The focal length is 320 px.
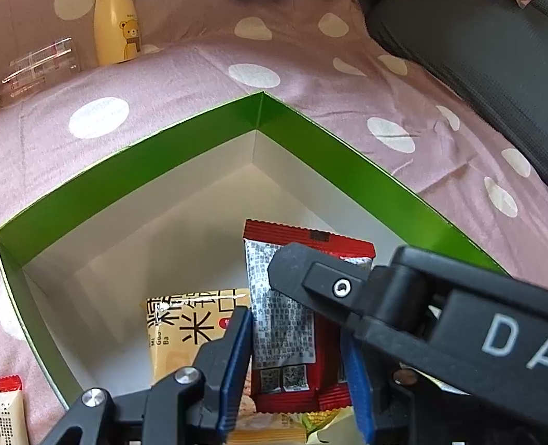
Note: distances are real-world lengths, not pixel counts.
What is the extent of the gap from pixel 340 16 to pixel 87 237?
674 millimetres

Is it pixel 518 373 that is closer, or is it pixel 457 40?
pixel 518 373

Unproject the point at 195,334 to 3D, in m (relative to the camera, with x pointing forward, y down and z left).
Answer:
(0.150, 0.056, 0.040)

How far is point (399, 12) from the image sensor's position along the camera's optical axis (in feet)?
1.91

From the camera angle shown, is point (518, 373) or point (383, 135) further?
point (383, 135)

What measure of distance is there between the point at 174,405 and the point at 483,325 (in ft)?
0.22

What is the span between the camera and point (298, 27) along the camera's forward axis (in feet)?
1.83

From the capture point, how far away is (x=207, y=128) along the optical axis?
0.692 ft

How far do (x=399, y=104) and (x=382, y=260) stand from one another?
0.33 meters

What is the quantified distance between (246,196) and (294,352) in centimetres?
16.0

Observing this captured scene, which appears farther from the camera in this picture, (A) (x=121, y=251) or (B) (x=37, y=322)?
(A) (x=121, y=251)

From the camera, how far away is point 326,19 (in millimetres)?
583

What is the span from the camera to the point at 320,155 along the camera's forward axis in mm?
219

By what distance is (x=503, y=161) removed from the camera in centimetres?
44.2

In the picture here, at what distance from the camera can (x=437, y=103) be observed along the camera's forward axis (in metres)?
0.51

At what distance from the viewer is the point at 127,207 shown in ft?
0.64

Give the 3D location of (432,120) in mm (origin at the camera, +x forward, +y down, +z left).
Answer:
(446, -166, -249)

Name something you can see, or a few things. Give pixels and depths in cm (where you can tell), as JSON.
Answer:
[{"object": "yellow snack bag", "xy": [185, 328], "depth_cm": 15.1}, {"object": "green box", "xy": [134, 187], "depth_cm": 19.1}, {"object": "grey sofa", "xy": [522, 43], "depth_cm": 43.5}, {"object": "clear plastic bottle", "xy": [27, 71]}]
